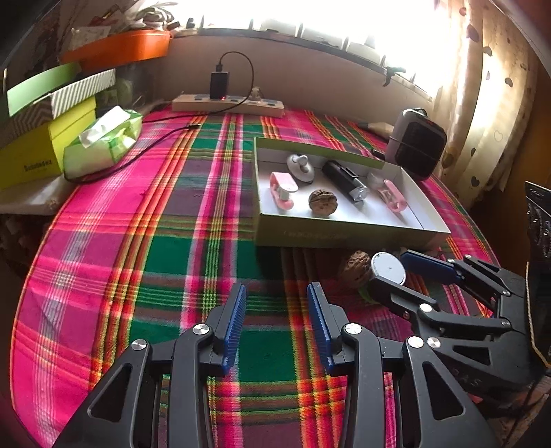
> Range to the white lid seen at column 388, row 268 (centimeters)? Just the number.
15.0
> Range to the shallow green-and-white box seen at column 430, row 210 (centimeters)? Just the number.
23.5
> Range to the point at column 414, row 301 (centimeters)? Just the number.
10.9
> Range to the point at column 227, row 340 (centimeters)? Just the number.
7.3
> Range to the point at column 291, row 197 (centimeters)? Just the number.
23.1
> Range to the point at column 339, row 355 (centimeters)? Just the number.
6.8
